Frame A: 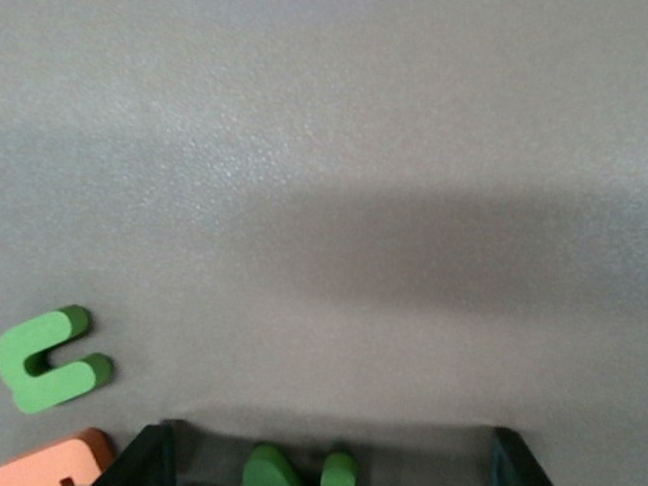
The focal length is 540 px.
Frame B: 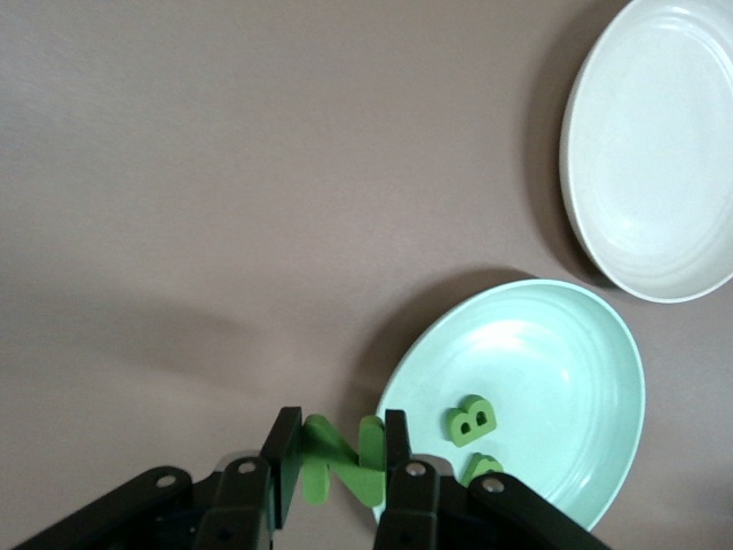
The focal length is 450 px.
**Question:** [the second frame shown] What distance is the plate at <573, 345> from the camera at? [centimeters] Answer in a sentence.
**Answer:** The camera depth at the plate at <573, 345> is 29.6cm.

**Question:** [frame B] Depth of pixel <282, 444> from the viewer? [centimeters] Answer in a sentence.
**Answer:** The range from the camera to pixel <282, 444> is 13.4cm.

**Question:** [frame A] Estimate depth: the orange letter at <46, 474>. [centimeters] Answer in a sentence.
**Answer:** The photo places the orange letter at <46, 474> at a depth of 14.8cm.

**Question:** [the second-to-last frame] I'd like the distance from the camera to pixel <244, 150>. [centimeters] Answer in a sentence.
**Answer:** In camera coordinates, pixel <244, 150> has a depth of 14.1cm.

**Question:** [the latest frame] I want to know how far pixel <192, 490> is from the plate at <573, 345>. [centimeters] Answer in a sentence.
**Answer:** distance from pixel <192, 490> to the plate at <573, 345> is roughly 25.8cm

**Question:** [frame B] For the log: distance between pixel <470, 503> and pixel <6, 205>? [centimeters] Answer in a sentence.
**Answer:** A string stretched from pixel <470, 503> to pixel <6, 205> would measure 21.9cm.

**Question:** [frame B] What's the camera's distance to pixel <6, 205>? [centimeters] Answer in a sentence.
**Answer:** Along the camera's viewing axis, pixel <6, 205> is 19.1cm out.

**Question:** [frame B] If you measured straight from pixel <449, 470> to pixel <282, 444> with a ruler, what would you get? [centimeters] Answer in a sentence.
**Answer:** The real-world distance between pixel <449, 470> and pixel <282, 444> is approximately 5.4cm.

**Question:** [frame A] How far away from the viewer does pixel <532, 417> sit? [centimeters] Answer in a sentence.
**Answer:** Pixel <532, 417> lies at roughly 13.8cm from the camera.

